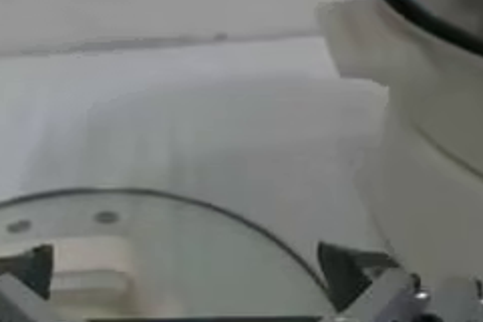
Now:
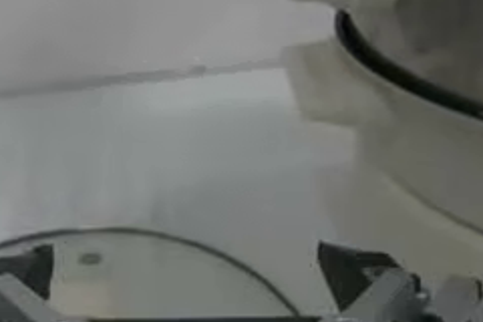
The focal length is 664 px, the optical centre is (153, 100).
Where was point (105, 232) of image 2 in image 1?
[121, 192]
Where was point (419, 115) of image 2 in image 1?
[464, 72]
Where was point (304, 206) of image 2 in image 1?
[326, 175]
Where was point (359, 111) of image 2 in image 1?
[397, 69]
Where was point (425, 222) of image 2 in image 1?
[462, 188]
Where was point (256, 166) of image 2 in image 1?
[277, 133]
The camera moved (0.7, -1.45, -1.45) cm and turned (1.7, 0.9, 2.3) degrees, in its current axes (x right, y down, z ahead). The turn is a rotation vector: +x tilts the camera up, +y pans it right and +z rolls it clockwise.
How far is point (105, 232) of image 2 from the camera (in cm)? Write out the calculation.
Same point in image 1: (121, 192)
Lens distortion: small
Corrected for the turn = (121, 192) rotated by (-1.7, -0.9, -2.3) degrees = (115, 214)
Disparity in y = 214 − 232 = -18 px
Pixels from centre = 214 − 100 = 114 px
Depth = (focal length × move down − pixels from centre × move ahead) ÷ disparity = (664 × (-1.45) − 114 × (-1.45)) ÷ (-18) = (-962.8 − (-165.3)) ÷ (-18) = -797.5 ÷ (-18) = 44.3 cm
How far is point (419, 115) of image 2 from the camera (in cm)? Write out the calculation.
Same point in image 1: (464, 72)
Lens distortion: small
Corrected for the turn = (464, 72) rotated by (-1.7, -0.9, -2.3) degrees = (450, 80)
Disparity in y = 80 − 115 = -35 px
Pixels from centre = 80 − 100 = -20 px
Depth = (focal length × move down − pixels from centre × move ahead) ÷ disparity = (664 × (-1.45) − (-20) × (-1.45)) ÷ (-35) = (-962.8 − 29) ÷ (-35) = -991.8 ÷ (-35) = 28.3 cm
